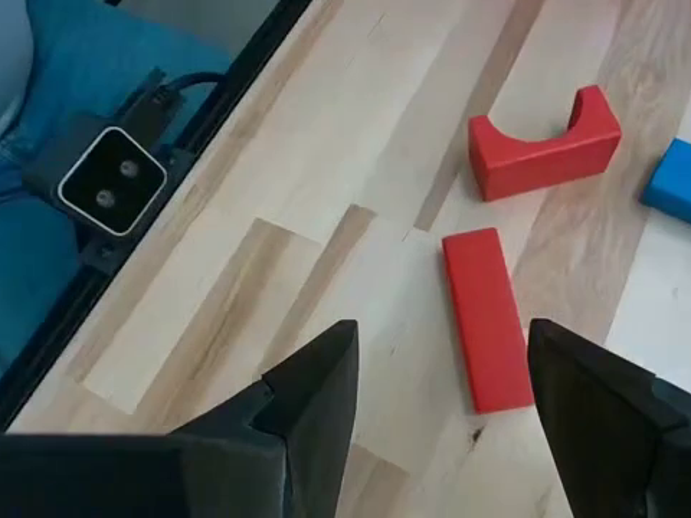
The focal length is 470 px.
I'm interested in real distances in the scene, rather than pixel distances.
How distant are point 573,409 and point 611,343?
12.5 cm

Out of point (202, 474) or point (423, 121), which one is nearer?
point (202, 474)

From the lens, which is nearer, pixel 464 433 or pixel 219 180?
pixel 464 433

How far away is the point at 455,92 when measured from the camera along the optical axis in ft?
0.823

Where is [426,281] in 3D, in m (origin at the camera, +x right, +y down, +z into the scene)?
(0.038, 0.010, 0.212)

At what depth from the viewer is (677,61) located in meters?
0.224

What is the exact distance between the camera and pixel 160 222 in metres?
0.264

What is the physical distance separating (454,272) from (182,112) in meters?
0.194

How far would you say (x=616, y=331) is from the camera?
18.1 centimetres

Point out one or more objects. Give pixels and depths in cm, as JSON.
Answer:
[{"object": "red arch block", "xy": [544, 144], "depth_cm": 19.2}, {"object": "red bar", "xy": [487, 338], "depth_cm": 18.0}]

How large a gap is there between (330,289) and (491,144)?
0.099 meters

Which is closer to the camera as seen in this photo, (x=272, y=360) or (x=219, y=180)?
(x=272, y=360)

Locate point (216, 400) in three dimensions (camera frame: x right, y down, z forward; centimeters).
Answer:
(-5.7, 6.4, 21.6)

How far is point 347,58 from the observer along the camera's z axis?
0.918ft

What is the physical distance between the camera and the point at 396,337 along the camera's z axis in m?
0.205

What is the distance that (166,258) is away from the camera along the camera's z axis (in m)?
0.254

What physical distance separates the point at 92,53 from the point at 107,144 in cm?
51.1

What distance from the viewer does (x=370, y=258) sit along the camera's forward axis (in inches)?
8.82
